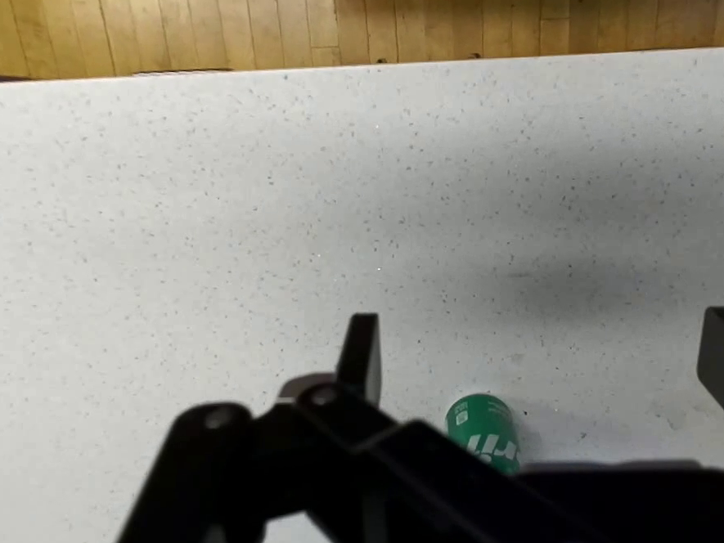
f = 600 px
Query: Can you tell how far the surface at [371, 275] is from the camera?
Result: 45.2cm
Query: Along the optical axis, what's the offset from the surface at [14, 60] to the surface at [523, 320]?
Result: -83.0cm
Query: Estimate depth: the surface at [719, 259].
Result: 42.4cm
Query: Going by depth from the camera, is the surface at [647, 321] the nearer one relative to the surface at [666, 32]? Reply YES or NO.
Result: YES
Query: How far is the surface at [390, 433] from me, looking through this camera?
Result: 9.7cm
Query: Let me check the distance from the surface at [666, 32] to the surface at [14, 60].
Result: 130.5cm
